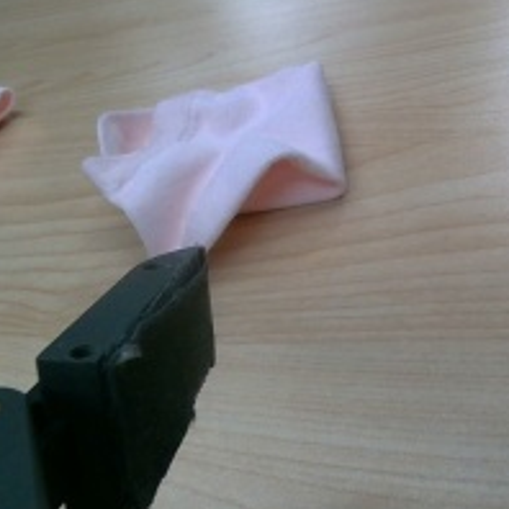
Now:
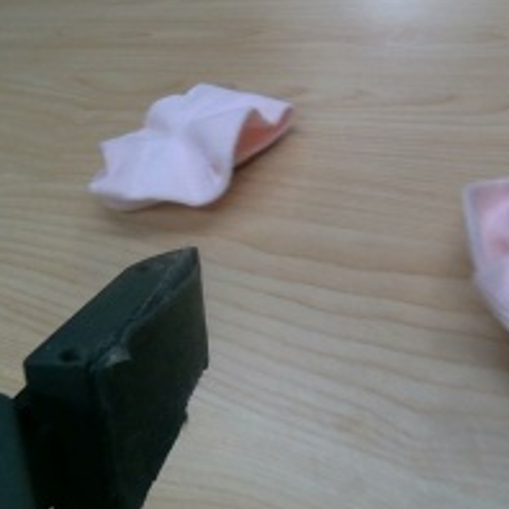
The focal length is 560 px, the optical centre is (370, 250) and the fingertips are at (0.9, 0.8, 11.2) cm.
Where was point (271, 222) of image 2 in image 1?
out of view
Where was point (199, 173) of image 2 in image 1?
out of view
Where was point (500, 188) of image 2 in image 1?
[145, 109]
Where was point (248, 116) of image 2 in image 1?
out of view
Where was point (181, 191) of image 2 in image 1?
out of view
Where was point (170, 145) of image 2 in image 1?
out of view
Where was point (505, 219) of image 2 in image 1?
[140, 128]
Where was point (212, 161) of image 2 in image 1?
out of view
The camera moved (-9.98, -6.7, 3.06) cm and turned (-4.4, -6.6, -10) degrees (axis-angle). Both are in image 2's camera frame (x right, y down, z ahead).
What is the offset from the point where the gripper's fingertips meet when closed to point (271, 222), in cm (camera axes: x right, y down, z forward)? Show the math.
Match in image 1: out of view, so can't triangulate
Estimated depth ≈ 24.4 cm
Right of the camera = (x − centre x) × depth ÷ focal length = (271 − 370) × 24.4 ÷ 560 = -4.3 cm
Down from the camera = (y − centre y) × depth ÷ focal length = (222 − 250) × 24.4 ÷ 560 = -1.2 cm
Offset = (right, down, depth) − fingertips = (-4.3, -1.2, 24.4) − (0.9, 0.8, 11.2) = (-5.2, -2.0, 13.2) cm
If I closed now, would that point be between the fingertips? no
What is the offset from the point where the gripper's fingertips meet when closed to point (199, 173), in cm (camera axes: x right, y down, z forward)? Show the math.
Match in image 1: out of view, so can't triangulate
Estimated depth ≈ 24.9 cm
Right of the camera = (x − centre x) × depth ÷ focal length = (199 − 370) × 24.9 ÷ 560 = -7.6 cm
Down from the camera = (y − centre y) × depth ÷ focal length = (173 − 250) × 24.9 ÷ 560 = -3.4 cm
Offset = (right, down, depth) − fingertips = (-7.6, -3.4, 24.9) − (0.9, 0.8, 11.2) = (-8.5, -4.2, 13.7) cm
If I closed now, would that point be between the fingertips? no
